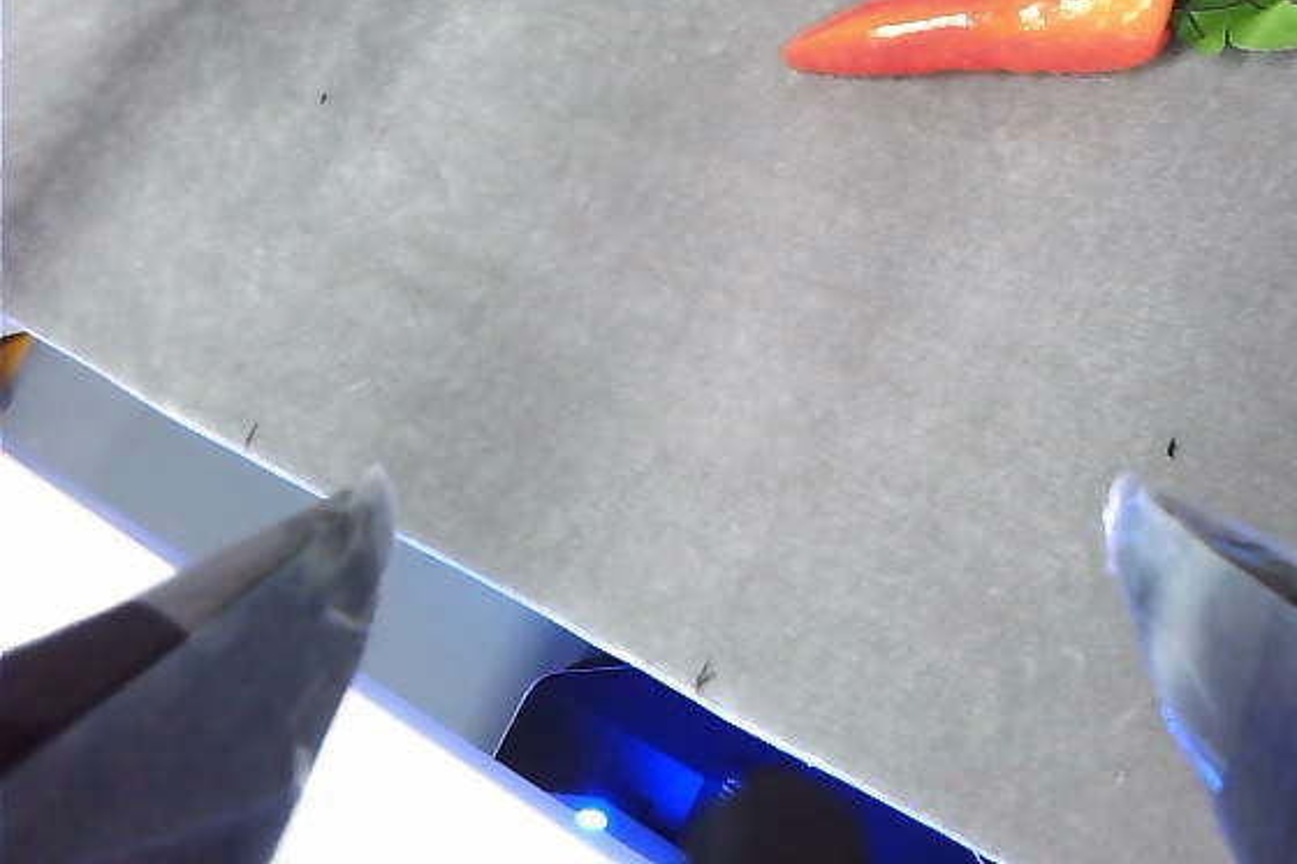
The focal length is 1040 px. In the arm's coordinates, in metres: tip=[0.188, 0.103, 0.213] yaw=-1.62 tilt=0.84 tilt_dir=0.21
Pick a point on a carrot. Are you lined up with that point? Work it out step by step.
Carrot: at (1082, 8)
Spot straight below the gripper: (941, 675)
Error right in the image ≈ 0.063 m
Error up in the image ≈ 0.202 m
Image right, in the arm's axes = (cos(yaw), sin(yaw)) = (cos(-1.62), sin(-1.62)) = (-0.049, -0.999)
Image up, in the arm's axes = (-sin(yaw), cos(yaw)) = (0.999, -0.049)
Move = error right × image right + error up × image up = 0.063 × (-0.049, -0.999) + 0.202 × (0.999, -0.049) = (0.199, -0.073) m
New position = tip + move = (0.188, 0.103) + (0.199, -0.073) = (0.387, 0.030) m
Length of the move = √(0.199² + (-0.073)²) = 0.212 m
Lined up (within 0.02 m)? 0.212 ≥ 0.02, so no
